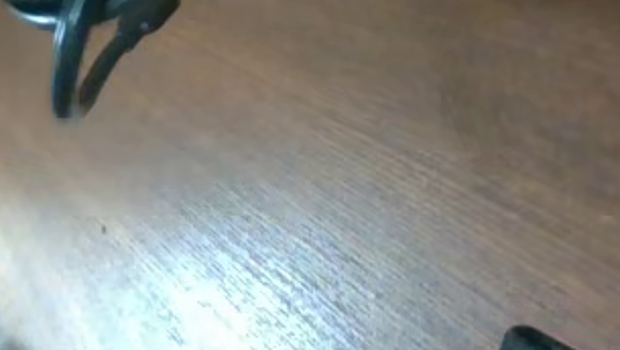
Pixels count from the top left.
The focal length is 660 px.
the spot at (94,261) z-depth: 35.9 centimetres
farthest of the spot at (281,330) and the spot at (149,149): the spot at (149,149)
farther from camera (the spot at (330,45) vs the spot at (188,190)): the spot at (188,190)
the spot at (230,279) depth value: 27.9 centimetres
